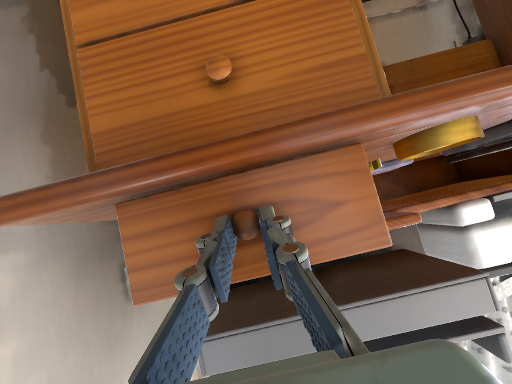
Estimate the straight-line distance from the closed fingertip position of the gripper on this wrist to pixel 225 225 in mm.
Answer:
18

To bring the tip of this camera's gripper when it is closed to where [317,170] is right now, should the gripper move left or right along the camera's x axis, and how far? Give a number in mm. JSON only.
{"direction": "right", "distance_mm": 62}

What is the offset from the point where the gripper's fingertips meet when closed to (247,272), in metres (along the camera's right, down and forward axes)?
(-0.001, 0.038, 0.024)

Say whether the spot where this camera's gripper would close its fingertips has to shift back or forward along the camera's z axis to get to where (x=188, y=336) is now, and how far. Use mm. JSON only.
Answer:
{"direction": "back", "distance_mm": 79}

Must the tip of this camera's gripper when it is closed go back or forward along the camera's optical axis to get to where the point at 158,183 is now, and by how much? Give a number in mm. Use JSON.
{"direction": "forward", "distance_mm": 23}

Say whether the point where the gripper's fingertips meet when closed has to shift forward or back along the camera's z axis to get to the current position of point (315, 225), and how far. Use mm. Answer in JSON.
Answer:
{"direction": "forward", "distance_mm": 25}

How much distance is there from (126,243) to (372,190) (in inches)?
8.90

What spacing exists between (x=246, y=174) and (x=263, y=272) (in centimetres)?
8.8

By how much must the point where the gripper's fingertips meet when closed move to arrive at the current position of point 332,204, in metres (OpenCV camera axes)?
(0.074, -0.022, 0.025)

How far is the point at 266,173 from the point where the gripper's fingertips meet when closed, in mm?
61

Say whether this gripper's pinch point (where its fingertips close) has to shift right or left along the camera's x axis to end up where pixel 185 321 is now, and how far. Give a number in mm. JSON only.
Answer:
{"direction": "left", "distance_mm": 22}

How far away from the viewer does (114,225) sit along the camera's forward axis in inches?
22.88

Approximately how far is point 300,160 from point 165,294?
0.170m

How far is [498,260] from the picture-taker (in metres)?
0.413

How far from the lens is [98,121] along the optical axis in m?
0.273

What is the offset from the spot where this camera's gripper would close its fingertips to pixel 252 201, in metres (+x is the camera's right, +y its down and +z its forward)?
(0.004, -0.024, 0.029)

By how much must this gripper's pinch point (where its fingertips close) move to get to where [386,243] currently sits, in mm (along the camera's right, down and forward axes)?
(119, 12, 20)

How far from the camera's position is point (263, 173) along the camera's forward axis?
198mm

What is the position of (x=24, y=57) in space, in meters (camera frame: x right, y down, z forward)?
(-0.471, -0.274, 0.444)

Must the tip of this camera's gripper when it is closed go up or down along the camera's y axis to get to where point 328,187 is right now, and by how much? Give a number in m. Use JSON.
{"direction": "up", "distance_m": 0.037}
